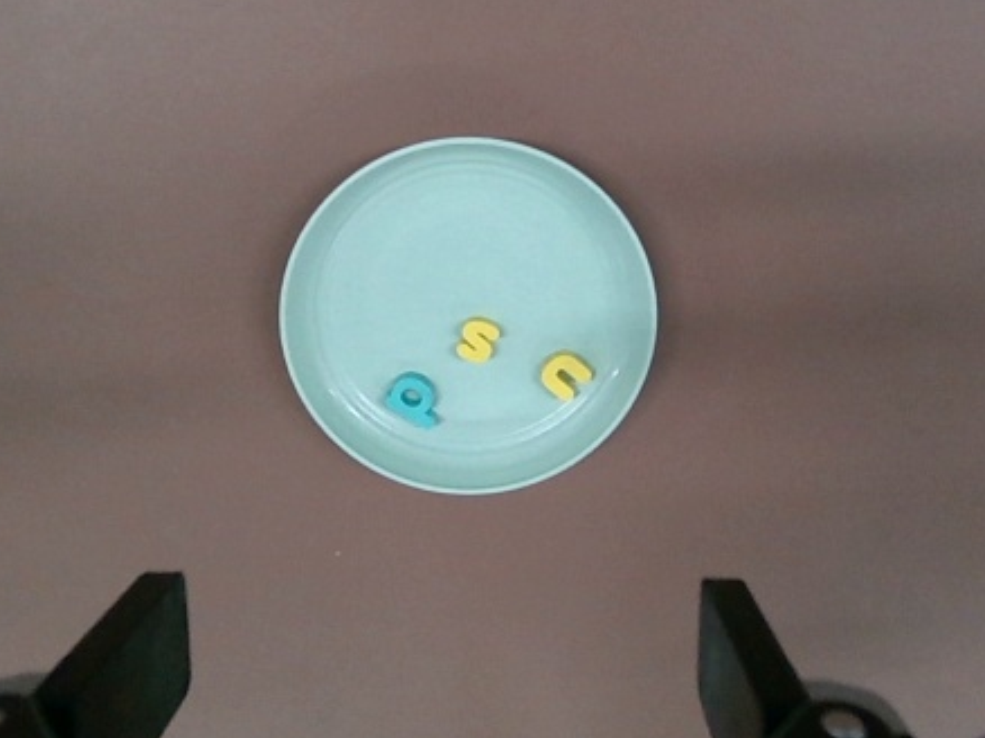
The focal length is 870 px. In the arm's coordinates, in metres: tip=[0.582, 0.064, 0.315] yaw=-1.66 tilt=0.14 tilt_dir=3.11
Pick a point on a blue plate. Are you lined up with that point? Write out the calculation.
Blue plate: at (455, 230)
Where the gripper would land: (478, 241)
Gap right in the picture ≈ -0.012 m
Gap up in the picture ≈ 0.006 m
Picture right, in the arm's axes = (cos(yaw), sin(yaw)) = (cos(-1.66), sin(-1.66)) = (-0.089, -0.996)
Picture up, in the arm's axes = (-sin(yaw), cos(yaw)) = (0.996, -0.089)
Move = gap right × picture right + gap up × picture up = -0.012 × (-0.089, -0.996) + 0.006 × (0.996, -0.089) = (0.007, 0.011) m
Target = tip + move = (0.582, 0.064) + (0.007, 0.011) = (0.589, 0.075) m
Distance to move = √(0.007² + 0.011²) = 0.013 m
Lined up (within 0.02 m)? 0.013 < 0.02, so yes
